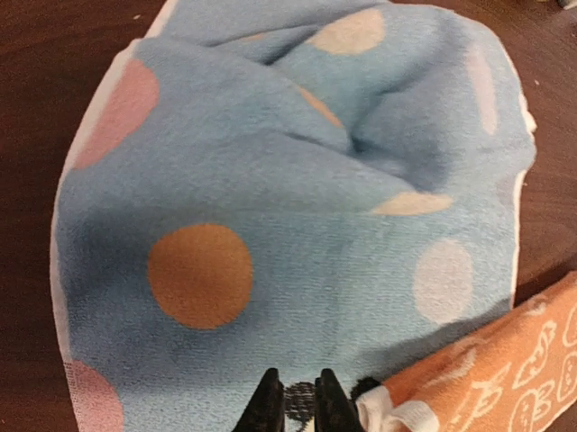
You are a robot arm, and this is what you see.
[request] Tell me the distance from the camera to the point at (354, 384). Report lengths in centimetres.
[reply] 13.2
[request] the depth at the point at (282, 238)? Report lengths in centimetres.
[reply] 12.8
[request] What's the as-the-crow-flies distance from the point at (354, 384) to the point at (188, 309)? Report lengths in centimetres.
[reply] 8.6
[request] Are the camera and the point at (312, 365) less than 6 centimeters apart? Answer yes or no.
[reply] No.
[request] What distance is there between the point at (395, 111) and the point at (312, 365)? Report lengths in centimetres.
[reply] 11.6
[request] How far from the camera would you say the point at (171, 229) is? Report lengths in centimetres.
[reply] 11.6
